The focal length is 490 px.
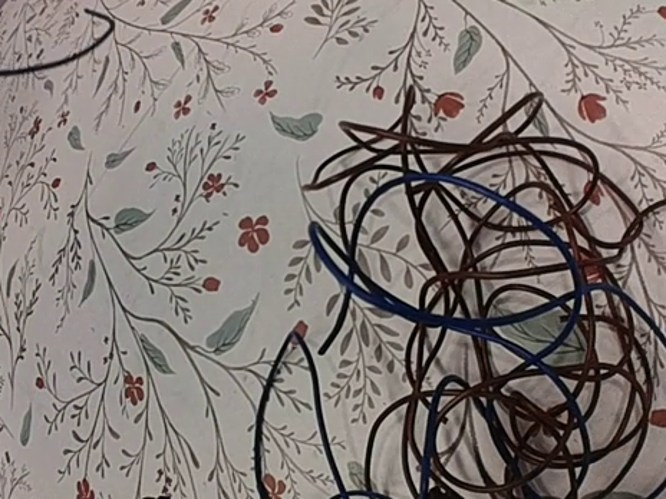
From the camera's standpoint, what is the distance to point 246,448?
17.8 centimetres

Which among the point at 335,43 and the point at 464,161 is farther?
the point at 335,43

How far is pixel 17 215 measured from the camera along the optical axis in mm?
309

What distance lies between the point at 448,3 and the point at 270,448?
0.635 feet

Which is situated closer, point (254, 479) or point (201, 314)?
point (254, 479)

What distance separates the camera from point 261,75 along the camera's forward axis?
22.3 centimetres

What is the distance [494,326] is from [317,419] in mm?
71

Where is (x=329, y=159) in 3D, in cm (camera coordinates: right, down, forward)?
(-0.1, -3.5, 18.8)

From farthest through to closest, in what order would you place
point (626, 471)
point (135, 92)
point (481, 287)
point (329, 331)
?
point (135, 92) > point (329, 331) > point (481, 287) > point (626, 471)

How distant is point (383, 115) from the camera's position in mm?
187

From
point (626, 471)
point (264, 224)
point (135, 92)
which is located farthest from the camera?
point (135, 92)

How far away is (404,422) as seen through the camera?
0.465 ft

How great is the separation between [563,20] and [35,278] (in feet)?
1.06

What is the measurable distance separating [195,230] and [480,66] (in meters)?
0.14

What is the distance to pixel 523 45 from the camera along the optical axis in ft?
0.55

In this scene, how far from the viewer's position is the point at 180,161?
0.768 feet

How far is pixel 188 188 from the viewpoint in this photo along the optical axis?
22.6 centimetres

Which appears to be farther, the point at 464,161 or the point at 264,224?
the point at 264,224

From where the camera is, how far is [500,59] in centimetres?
17.0

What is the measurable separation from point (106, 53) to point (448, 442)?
32.2cm

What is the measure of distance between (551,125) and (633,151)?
0.03m

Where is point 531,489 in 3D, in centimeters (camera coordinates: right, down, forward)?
(6.1, 7.1, 12.7)

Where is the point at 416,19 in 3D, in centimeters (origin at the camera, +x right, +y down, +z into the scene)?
(3.7, -9.7, 19.1)
